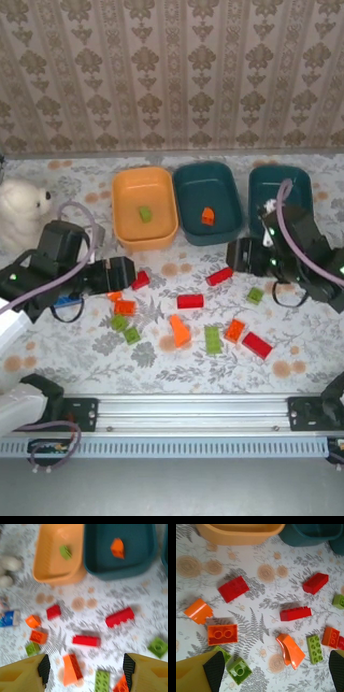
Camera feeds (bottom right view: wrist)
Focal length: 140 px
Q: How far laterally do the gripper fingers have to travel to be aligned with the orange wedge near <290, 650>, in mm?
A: right: 32 mm
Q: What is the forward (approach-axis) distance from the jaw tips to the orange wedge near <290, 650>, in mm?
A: 145 mm
